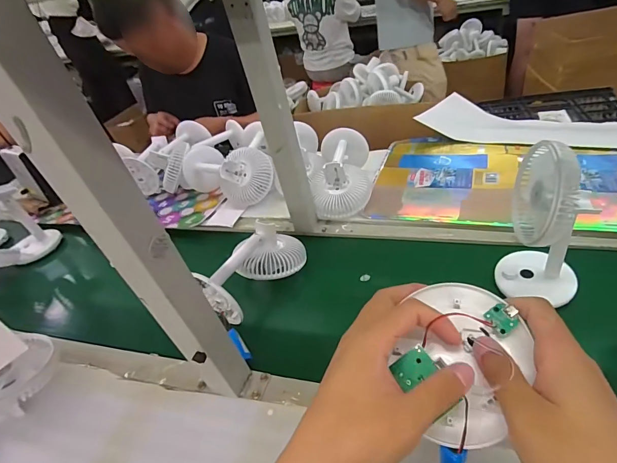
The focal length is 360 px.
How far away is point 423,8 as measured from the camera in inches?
64.78

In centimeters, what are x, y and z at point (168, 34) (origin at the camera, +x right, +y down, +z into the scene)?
(-40.9, -58.2, 113.1)

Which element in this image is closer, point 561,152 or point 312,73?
point 561,152

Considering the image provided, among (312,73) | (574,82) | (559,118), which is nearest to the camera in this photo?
(559,118)

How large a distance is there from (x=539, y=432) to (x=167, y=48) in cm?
128.9

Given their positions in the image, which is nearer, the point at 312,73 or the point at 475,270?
the point at 475,270

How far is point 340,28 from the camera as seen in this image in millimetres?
2349

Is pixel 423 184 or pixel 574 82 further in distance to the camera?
pixel 574 82

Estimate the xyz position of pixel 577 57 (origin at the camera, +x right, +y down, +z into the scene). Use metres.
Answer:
(1.187, -0.769, 1.491)

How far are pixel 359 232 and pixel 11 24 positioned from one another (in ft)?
1.865

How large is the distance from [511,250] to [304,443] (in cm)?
48.5

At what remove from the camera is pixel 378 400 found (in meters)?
0.211

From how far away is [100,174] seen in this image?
305mm

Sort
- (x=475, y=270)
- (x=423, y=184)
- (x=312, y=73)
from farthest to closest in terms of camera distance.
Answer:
1. (x=312, y=73)
2. (x=423, y=184)
3. (x=475, y=270)

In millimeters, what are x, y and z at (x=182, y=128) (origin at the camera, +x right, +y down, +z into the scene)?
(-339, -282, 1038)

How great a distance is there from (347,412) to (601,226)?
60.8 cm

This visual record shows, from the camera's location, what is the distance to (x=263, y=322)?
700mm

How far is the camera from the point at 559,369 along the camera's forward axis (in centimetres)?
20.0

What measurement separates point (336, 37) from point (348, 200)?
1987 millimetres

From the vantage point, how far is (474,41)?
210.3 cm

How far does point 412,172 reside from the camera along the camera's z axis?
32.68 inches

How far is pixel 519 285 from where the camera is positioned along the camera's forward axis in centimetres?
52.0

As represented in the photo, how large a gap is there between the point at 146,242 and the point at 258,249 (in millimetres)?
304
